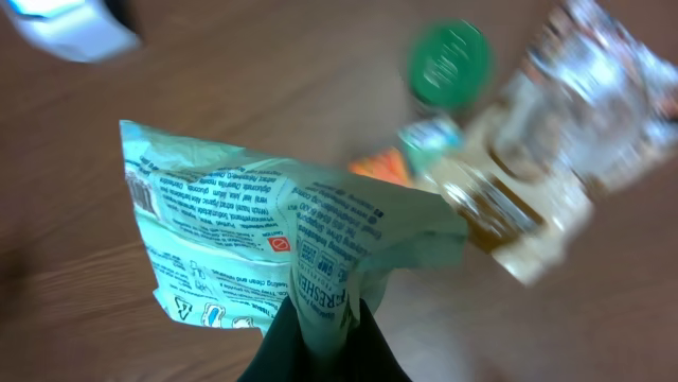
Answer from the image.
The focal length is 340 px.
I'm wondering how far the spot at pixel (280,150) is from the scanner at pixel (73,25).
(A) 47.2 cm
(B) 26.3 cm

B

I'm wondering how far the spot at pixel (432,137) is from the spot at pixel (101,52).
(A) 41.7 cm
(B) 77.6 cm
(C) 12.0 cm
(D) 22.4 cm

A

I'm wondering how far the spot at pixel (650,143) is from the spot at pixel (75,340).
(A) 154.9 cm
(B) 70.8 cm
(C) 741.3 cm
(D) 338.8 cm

B

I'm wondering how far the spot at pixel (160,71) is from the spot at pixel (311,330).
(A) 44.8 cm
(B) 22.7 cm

A

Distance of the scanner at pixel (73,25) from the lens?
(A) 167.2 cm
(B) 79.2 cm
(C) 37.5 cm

C

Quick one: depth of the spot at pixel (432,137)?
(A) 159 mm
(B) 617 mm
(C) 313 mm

C

